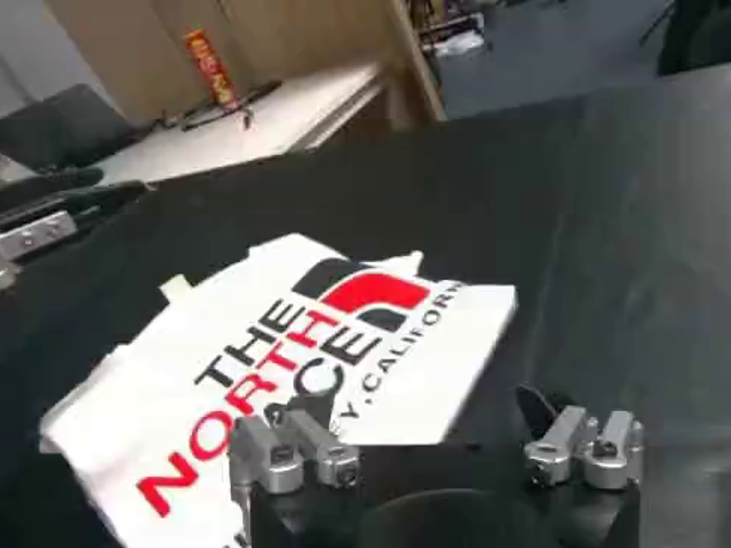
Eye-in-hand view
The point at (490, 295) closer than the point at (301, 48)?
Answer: Yes.
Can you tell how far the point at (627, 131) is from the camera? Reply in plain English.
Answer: The point at (627, 131) sits about 16.8 inches away.
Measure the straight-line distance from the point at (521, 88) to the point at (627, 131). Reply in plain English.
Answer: I'd say 118.9 inches.
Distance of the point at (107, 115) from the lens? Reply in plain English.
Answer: Its depth is about 64.5 inches.
